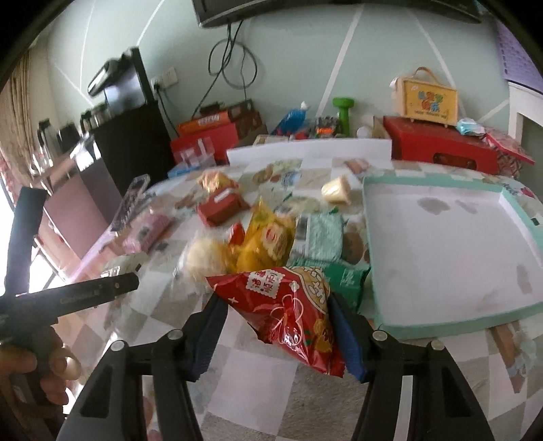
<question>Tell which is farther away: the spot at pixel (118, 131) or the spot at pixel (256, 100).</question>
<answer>The spot at pixel (256, 100)</answer>
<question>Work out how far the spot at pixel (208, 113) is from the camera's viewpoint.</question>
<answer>About 59.5 cm</answer>
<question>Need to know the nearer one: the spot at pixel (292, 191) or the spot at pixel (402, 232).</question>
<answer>The spot at pixel (402, 232)</answer>
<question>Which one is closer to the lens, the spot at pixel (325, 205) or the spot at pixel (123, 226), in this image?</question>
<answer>The spot at pixel (325, 205)</answer>
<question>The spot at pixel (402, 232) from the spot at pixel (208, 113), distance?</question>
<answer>About 68.2 cm</answer>
